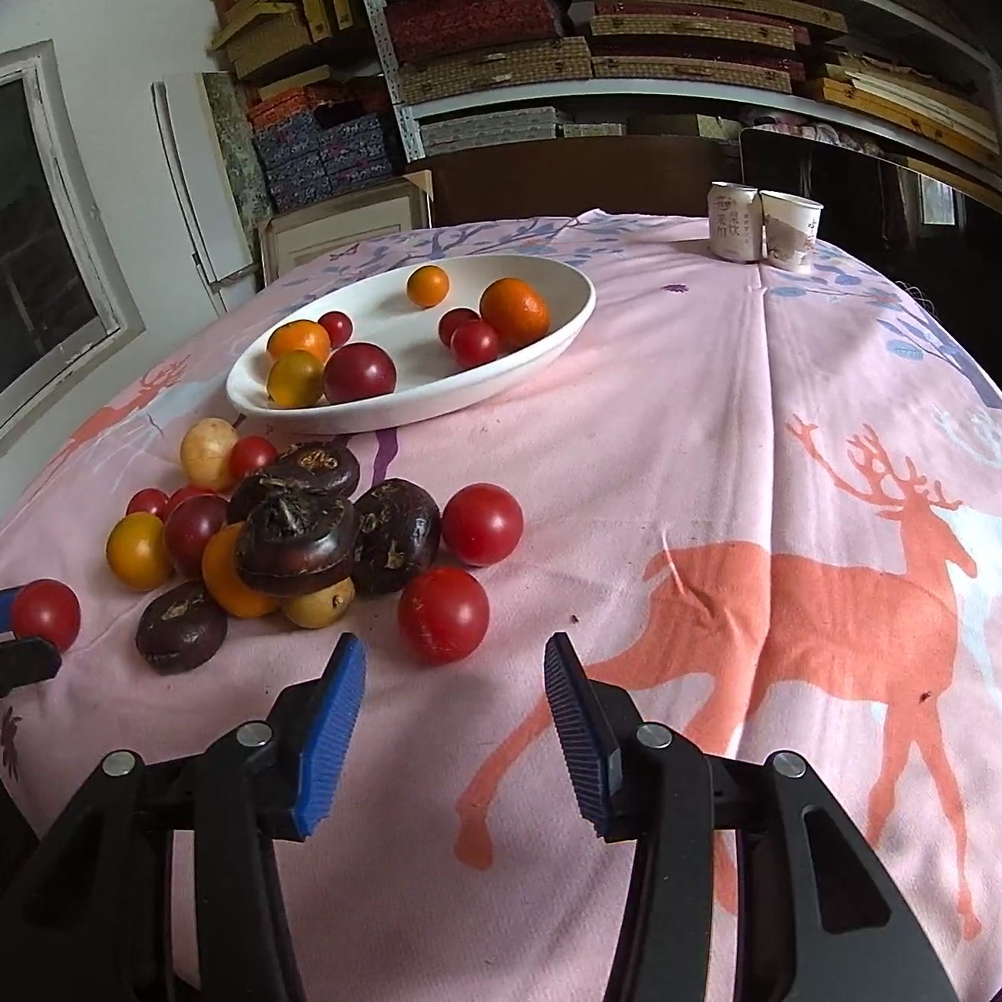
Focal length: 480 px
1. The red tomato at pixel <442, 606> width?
1.1 inches
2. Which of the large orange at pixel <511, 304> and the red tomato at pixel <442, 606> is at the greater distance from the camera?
the large orange
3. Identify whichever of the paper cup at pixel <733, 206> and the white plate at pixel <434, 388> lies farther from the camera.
the paper cup
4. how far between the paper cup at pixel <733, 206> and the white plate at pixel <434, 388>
17.2 inches
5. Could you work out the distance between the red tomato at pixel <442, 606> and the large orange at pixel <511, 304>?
7.7 inches
